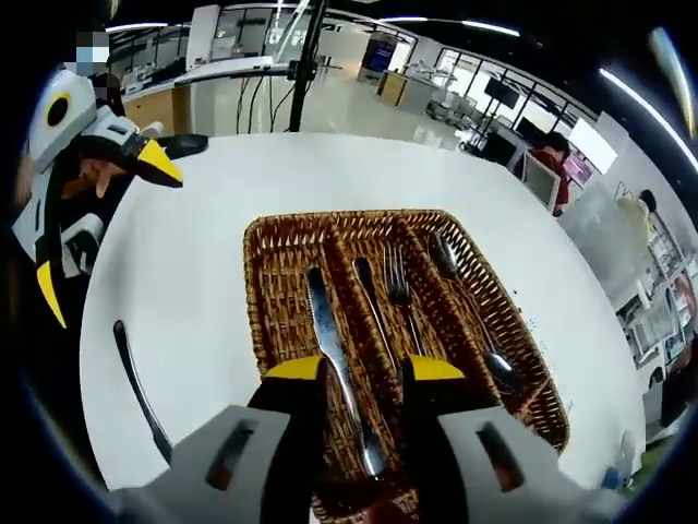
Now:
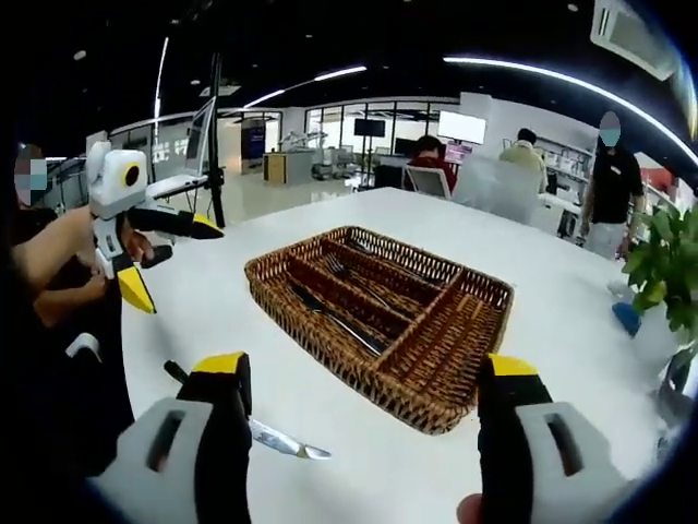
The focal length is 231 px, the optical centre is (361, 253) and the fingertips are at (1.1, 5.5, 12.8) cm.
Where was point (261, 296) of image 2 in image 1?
[252, 283]
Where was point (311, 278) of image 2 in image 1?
[338, 282]
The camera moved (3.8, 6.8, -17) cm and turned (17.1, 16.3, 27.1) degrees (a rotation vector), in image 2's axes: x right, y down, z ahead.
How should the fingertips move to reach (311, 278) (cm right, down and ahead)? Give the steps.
In image 1: (338, 282)
Lens distortion: small
Corrected for the turn = (338, 282) rotated by (-17.1, -16.3, -27.1) degrees = (301, 385)
Shift in y = 385 - 278 = 107 px
Pixels from centre = 385 - 253 = 132 px
Depth = (focal length · move down - pixels from centre · move ahead) / shift = (231 · 6.8 - 132 · (-17)) / 107 = (1570.8 - (-2244)) / 107 = 3814.8 / 107 = 35.7 cm
Right of the camera ≈ -7.9 cm
Down from the camera ≈ 4.0 cm
From the fingertips = (right, down, depth) - fingertips = (-7.9, 4.0, 35.7) - (1.1, 5.5, 12.8) = (-9.0, -1.5, 22.9) cm
Between the fingers? no
